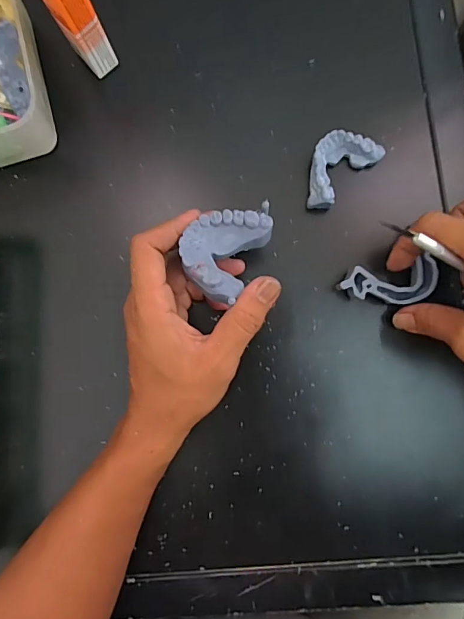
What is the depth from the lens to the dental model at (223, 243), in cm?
30.6
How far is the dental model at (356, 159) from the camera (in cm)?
34.8
